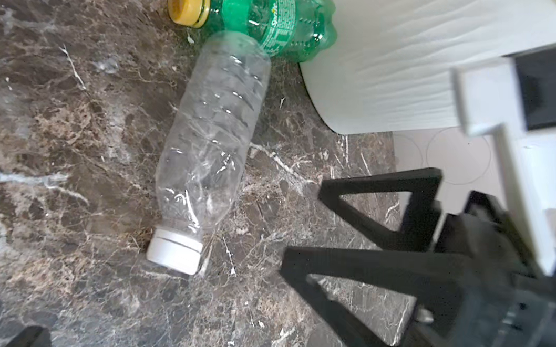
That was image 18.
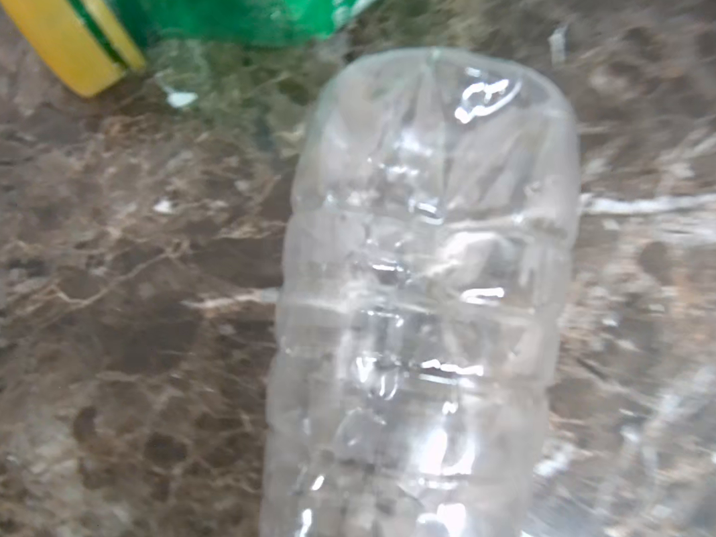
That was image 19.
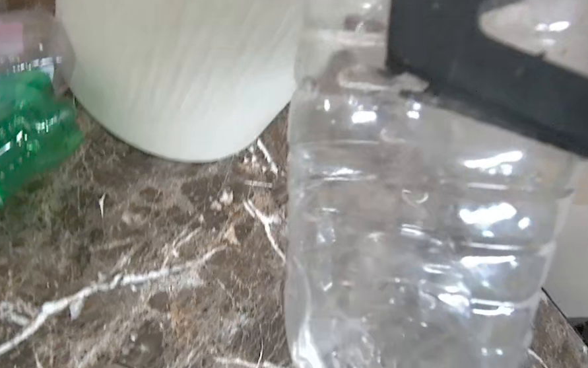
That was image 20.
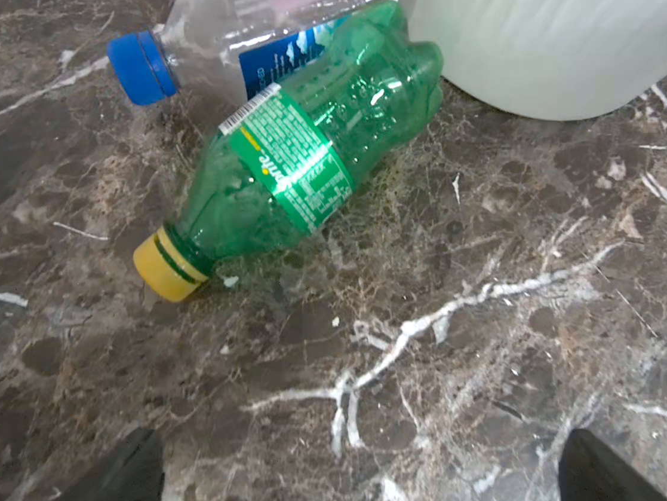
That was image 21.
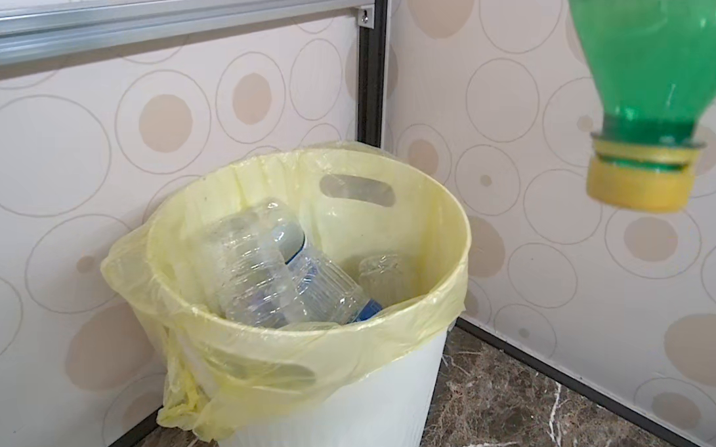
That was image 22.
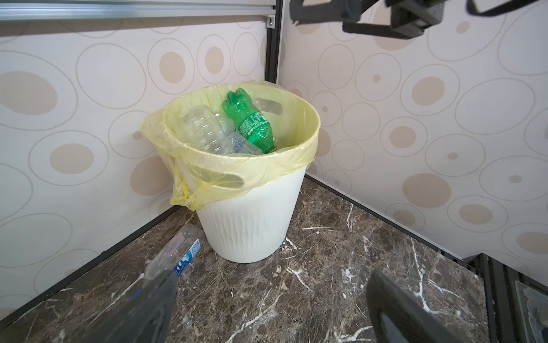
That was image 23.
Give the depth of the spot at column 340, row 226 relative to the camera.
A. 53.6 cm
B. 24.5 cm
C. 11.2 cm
A. 53.6 cm
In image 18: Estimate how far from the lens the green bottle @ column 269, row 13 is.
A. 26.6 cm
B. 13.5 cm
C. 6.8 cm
A. 26.6 cm
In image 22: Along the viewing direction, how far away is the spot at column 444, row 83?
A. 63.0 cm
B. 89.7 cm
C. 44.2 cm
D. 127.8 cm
A. 63.0 cm
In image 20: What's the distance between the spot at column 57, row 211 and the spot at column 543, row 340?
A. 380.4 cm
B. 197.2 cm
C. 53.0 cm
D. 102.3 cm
C. 53.0 cm
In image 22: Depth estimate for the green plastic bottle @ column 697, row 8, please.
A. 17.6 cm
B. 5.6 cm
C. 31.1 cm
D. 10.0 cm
D. 10.0 cm
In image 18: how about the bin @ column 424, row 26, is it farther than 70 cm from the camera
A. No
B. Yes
A. No
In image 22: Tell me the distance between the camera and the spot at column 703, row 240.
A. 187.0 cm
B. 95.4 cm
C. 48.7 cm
C. 48.7 cm
